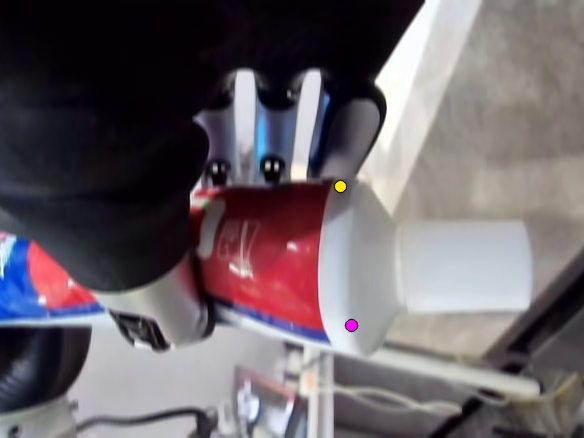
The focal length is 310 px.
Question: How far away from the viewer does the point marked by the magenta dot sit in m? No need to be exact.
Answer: 0.08 metres.

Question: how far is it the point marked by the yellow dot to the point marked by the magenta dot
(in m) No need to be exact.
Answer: Roughly 0.03 metres in a straight line.

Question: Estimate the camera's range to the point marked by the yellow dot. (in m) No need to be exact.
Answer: Somewhere near 0.08 metres.

